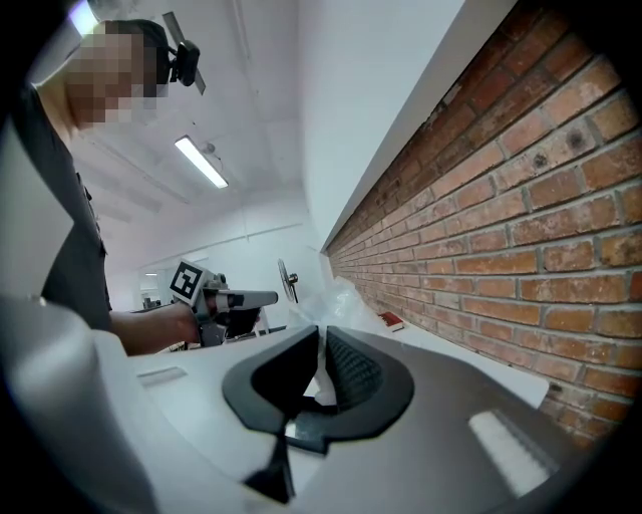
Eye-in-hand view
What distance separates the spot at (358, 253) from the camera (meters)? Approximately 1.205 m
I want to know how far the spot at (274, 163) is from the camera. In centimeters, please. Approximately 250.2 cm
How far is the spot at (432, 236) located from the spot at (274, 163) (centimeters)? Approximately 293.5 cm
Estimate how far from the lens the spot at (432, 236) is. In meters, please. Approximately 0.439 m
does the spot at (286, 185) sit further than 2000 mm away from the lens Yes
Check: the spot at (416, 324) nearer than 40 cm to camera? No
